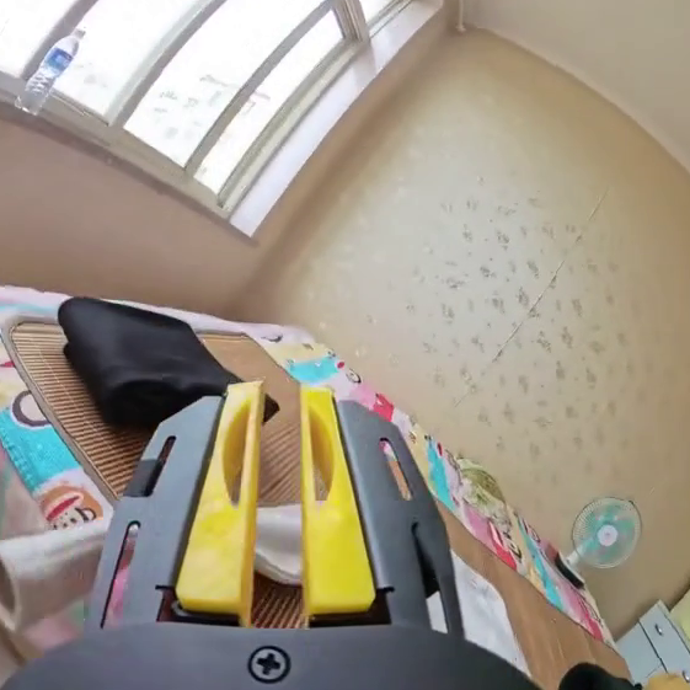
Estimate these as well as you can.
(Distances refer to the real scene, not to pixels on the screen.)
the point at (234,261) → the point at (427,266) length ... 1.20 m
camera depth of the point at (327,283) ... 2.33 m
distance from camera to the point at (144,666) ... 0.03 m
